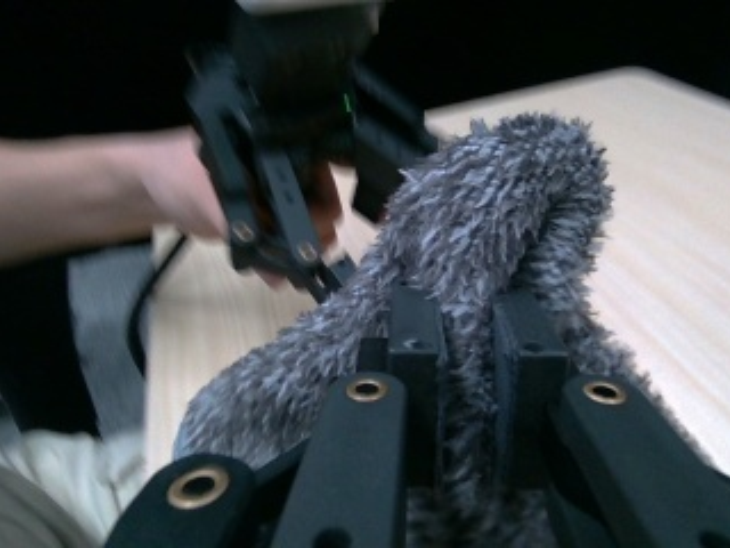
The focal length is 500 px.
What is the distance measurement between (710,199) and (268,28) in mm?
374

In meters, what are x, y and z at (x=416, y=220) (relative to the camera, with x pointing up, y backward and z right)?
(0.010, -0.089, 0.009)

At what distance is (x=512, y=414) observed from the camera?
71 millimetres

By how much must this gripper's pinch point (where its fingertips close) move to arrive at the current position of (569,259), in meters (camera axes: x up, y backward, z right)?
(0.009, 0.021, 0.020)

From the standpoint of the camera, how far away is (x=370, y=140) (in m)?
0.205

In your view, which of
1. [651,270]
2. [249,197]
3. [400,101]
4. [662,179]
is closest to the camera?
[249,197]

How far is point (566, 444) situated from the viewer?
0.204 feet

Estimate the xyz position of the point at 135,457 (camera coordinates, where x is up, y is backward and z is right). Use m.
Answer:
(-0.129, -0.360, -0.159)

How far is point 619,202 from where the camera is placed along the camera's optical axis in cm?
39.1

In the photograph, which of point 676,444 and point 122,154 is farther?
point 122,154

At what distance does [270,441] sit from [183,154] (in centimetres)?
21.8

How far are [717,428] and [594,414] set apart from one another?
23.2 centimetres

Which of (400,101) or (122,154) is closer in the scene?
(400,101)

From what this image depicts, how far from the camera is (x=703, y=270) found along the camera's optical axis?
1.036 ft

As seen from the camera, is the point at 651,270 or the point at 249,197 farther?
the point at 651,270

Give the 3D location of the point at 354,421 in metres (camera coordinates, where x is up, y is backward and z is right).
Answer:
(-0.018, -0.062, -0.001)

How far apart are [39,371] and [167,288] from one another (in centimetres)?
17.4

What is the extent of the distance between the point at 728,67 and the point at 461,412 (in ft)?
5.186

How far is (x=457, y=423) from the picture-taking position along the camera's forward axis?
80 mm

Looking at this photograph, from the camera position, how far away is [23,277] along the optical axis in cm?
41.5

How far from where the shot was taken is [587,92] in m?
0.574

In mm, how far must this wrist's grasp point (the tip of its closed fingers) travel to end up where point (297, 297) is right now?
251

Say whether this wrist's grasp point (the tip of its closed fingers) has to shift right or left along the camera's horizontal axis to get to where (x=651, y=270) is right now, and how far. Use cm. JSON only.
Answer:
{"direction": "right", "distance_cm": 17.8}

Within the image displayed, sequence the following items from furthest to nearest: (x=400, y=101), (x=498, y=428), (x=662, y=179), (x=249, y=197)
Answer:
1. (x=662, y=179)
2. (x=400, y=101)
3. (x=249, y=197)
4. (x=498, y=428)

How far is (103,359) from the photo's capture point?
1.334m

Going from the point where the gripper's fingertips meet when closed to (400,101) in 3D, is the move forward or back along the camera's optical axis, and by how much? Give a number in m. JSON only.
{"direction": "forward", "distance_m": 0.106}

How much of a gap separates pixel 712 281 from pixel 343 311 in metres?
0.316
